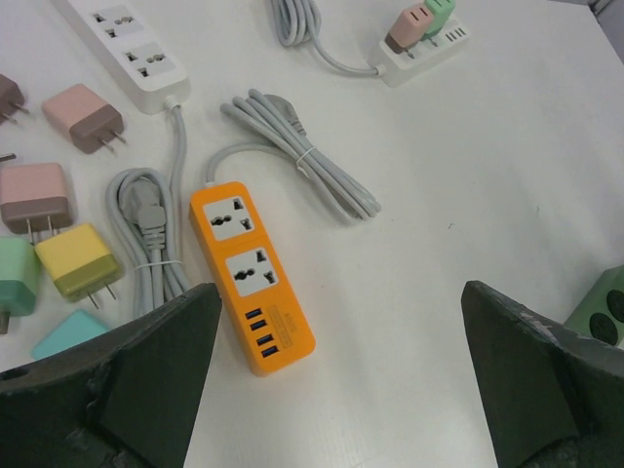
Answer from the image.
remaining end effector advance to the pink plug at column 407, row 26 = 39.6 cm
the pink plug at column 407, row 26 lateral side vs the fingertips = Right
